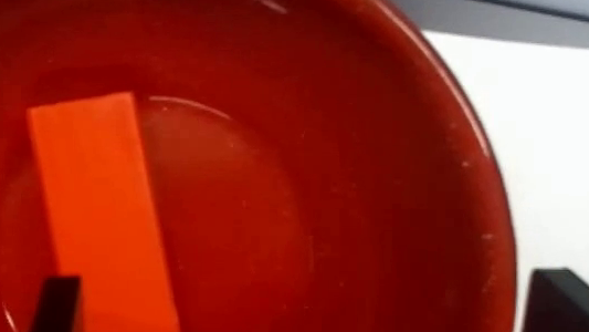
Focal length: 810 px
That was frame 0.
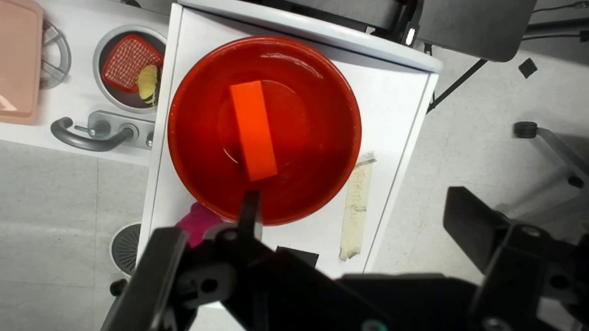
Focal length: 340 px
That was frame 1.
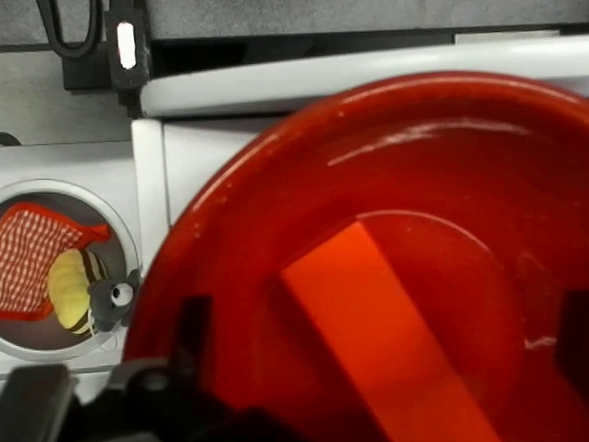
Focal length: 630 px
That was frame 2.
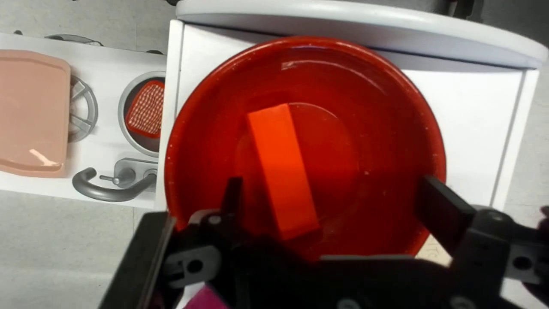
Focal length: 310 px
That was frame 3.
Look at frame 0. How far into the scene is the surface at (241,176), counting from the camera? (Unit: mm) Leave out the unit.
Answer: 225
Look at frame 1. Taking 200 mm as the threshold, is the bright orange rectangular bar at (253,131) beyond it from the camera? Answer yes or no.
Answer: Yes
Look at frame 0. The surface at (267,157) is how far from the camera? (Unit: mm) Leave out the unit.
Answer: 225
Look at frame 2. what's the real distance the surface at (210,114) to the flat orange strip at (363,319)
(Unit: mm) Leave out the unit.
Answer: 77
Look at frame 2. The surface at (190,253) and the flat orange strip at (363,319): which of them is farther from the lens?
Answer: flat orange strip at (363,319)
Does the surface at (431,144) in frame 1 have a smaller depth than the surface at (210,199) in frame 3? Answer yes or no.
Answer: No
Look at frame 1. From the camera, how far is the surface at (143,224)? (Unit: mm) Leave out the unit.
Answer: 343
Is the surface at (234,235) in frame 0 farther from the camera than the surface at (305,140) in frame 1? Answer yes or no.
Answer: No
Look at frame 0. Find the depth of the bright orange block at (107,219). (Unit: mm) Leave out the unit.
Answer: 205
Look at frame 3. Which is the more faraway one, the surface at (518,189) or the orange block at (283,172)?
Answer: surface at (518,189)
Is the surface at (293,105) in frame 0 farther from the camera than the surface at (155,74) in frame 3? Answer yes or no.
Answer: No
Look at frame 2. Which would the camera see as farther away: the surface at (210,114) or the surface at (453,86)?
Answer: surface at (210,114)
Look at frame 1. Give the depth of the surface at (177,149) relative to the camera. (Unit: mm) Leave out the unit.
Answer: 275
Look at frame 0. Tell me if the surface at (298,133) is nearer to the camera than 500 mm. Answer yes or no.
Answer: Yes
